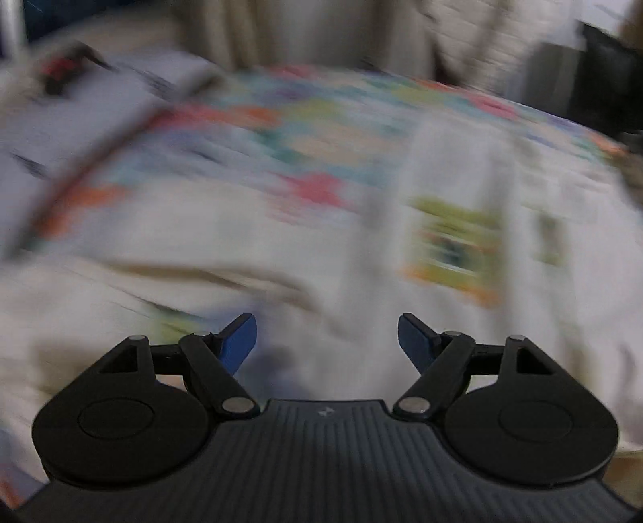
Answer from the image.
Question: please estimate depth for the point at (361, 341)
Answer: Roughly 249 mm.

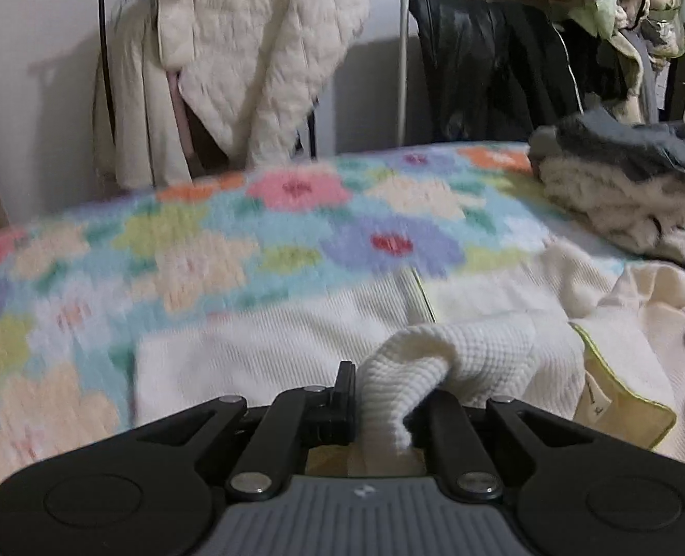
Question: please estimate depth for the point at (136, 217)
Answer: Roughly 536 mm.

